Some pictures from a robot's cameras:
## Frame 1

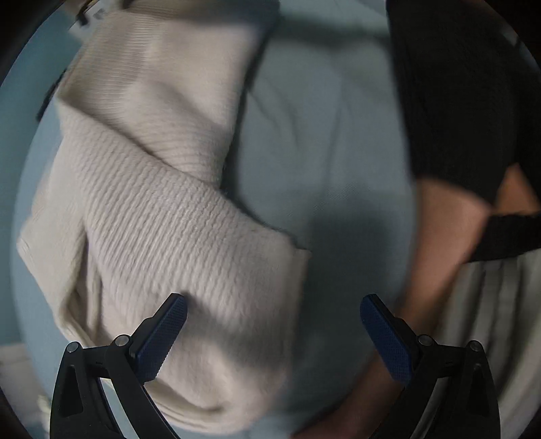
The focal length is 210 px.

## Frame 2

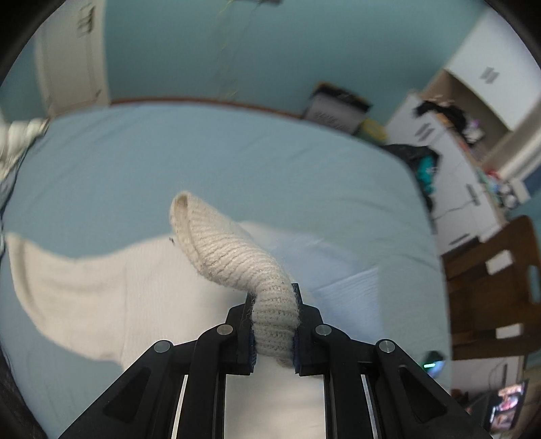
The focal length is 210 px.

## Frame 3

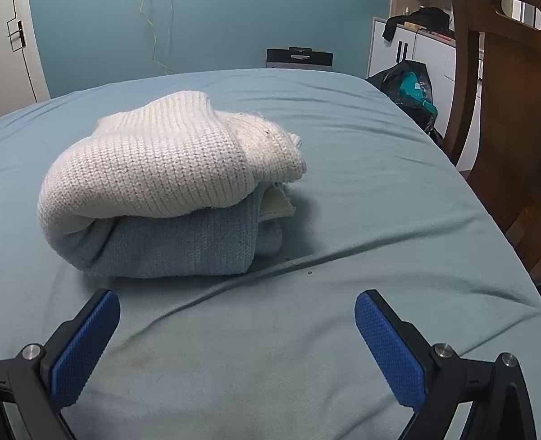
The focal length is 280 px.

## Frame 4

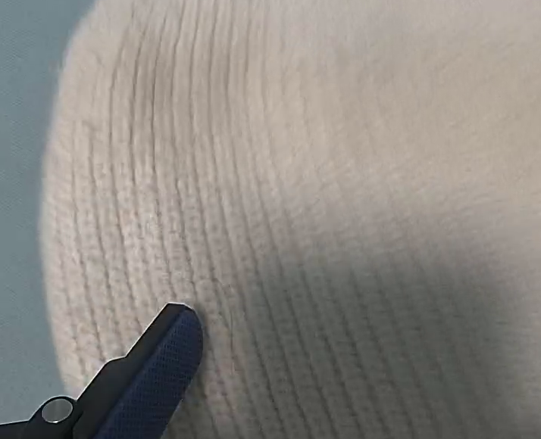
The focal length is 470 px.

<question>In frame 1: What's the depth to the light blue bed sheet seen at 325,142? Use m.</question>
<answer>0.135 metres, roughly.</answer>
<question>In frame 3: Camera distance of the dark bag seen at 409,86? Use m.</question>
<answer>Looks like 1.145 metres.</answer>
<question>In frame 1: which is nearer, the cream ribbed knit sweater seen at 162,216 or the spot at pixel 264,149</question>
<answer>The cream ribbed knit sweater seen at 162,216 is closest.</answer>
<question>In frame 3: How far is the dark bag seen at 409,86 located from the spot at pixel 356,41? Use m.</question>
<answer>About 0.626 metres.</answer>
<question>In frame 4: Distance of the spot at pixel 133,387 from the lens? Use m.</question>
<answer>Depth: 0.095 metres.</answer>
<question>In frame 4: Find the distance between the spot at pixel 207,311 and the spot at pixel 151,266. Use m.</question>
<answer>Just about 0.022 metres.</answer>
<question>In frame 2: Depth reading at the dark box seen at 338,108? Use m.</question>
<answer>It's about 1.208 metres away.</answer>
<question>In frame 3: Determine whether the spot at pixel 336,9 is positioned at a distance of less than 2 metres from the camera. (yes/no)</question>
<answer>Yes</answer>
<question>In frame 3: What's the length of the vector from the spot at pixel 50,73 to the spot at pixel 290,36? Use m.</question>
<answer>Roughly 1.678 metres in a straight line.</answer>
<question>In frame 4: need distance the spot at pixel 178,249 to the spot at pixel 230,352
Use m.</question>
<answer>About 0.034 metres apart.</answer>
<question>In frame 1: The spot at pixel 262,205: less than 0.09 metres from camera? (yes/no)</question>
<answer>No</answer>
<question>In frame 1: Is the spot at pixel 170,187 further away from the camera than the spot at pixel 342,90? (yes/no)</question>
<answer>No</answer>
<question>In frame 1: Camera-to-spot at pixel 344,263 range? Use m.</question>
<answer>It's roughly 0.128 metres from the lens.</answer>
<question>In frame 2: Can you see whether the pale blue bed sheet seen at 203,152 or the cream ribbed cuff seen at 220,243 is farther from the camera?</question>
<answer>The pale blue bed sheet is farther.</answer>
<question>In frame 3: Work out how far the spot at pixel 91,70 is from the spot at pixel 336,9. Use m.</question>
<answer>That's roughly 1.641 metres.</answer>
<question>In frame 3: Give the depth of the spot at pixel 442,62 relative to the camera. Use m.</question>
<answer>Somewhere near 1.004 metres.</answer>
